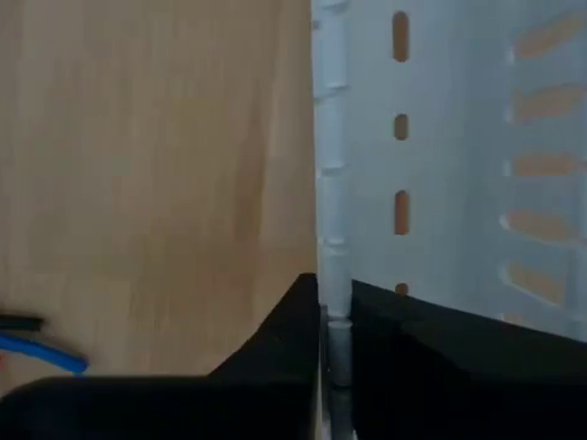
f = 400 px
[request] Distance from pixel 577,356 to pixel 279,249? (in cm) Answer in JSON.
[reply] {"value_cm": 9.9}
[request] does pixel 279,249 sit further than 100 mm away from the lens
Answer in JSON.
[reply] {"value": true}
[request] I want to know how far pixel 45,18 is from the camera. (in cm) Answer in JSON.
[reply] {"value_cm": 13.3}
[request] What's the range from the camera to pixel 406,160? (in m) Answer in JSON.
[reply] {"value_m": 0.140}
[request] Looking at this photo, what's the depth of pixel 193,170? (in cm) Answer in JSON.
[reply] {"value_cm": 13.8}
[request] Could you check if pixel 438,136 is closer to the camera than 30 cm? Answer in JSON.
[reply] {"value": true}
